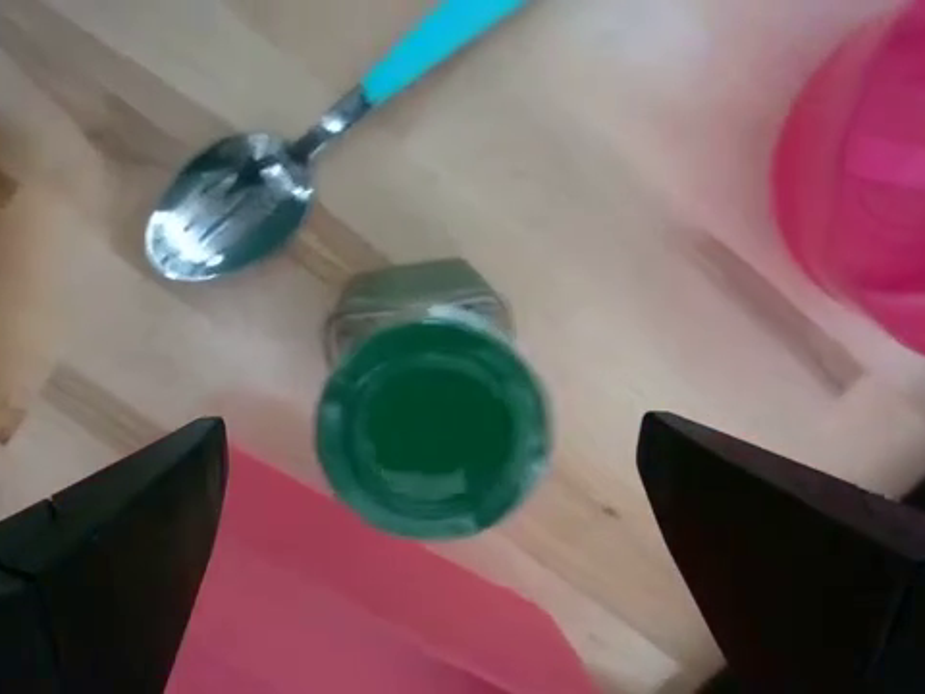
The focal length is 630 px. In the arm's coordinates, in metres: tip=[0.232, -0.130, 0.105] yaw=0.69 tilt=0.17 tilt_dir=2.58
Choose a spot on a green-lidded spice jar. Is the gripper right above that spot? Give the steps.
Green-lidded spice jar: pixel (430, 417)
Spot straight below the gripper: (446, 430)
Error right in the image ~ -0.003 m
Error up in the image ~ 0.003 m
Image right, in the arm's axes = (cos(yaw), sin(yaw)) = (cos(0.69), sin(0.69)) = (0.771, 0.637)
Image up, in the arm's axes = (-sin(yaw), cos(yaw)) = (-0.637, 0.771)
Move = error right * image right + error up * image up = -0.003 * (0.771, 0.637) + 0.003 * (-0.637, 0.771) = (-0.004, 0.000) m
Goal = tip + move = (0.232, -0.130) + (-0.004, 0.000) = (0.228, -0.130) m
Distance to move = sqrt((-0.004)**2 + 0.000**2) = 0.004 m
Lined up (within 0.02 m)? 0.004 < 0.02, so yes
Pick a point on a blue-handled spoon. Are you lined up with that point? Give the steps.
Blue-handled spoon: pixel (295, 157)
Spot straight below the gripper: (446, 430)
Error right in the image ~ -0.048 m
Error up in the image ~ 0.059 m
Image right, in the arm's axes = (cos(yaw), sin(yaw)) = (cos(0.69), sin(0.69)) = (0.771, 0.637)
Image up, in the arm's axes = (-sin(yaw), cos(yaw)) = (-0.637, 0.771)
Move = error right * image right + error up * image up = -0.048 * (0.771, 0.637) + 0.059 * (-0.637, 0.771) = (-0.075, 0.015) m
Goal = tip + move = (0.232, -0.130) + (-0.075, 0.015) = (0.157, -0.115) m
Distance to move = sqrt((-0.075)**2 + 0.015**2) = 0.076 m
Lined up (within 0.02 m)? 0.076 >= 0.02, so no
